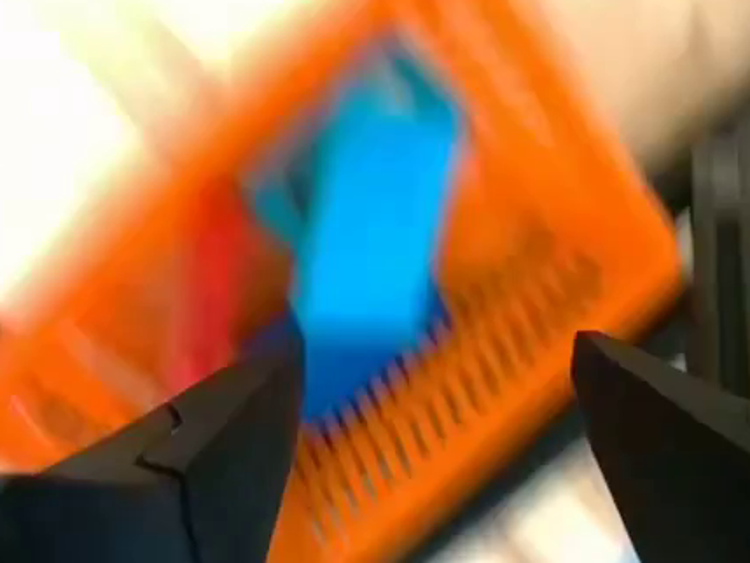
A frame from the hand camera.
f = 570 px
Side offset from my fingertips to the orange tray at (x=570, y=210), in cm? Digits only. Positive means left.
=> -4.4
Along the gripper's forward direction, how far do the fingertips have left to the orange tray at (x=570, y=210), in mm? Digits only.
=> 72
